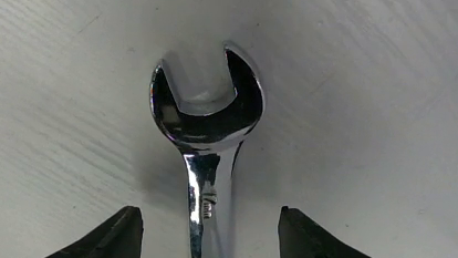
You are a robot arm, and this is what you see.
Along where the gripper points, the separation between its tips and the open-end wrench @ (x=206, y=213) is 0.006m.
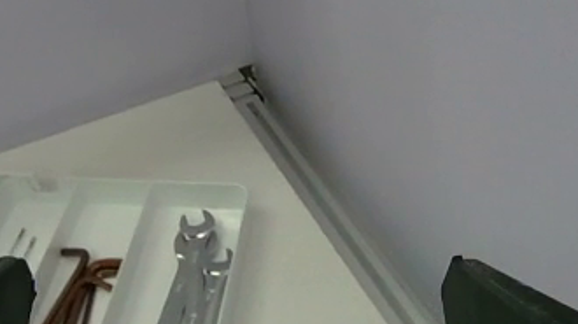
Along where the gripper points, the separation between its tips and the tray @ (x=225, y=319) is 0.209m.
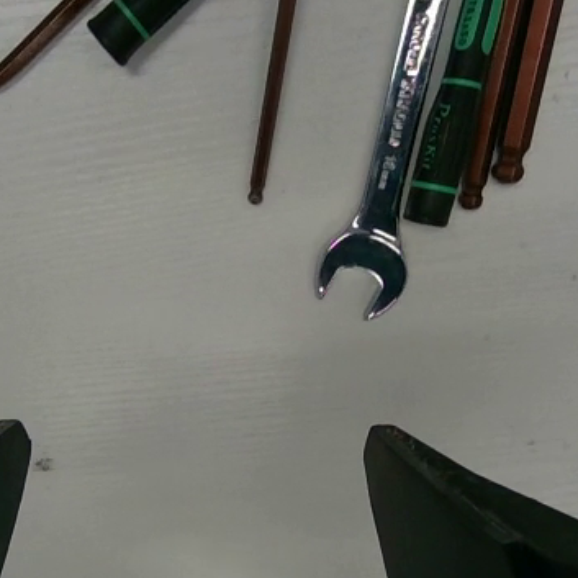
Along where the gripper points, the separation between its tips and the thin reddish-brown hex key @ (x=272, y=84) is 0.134m.
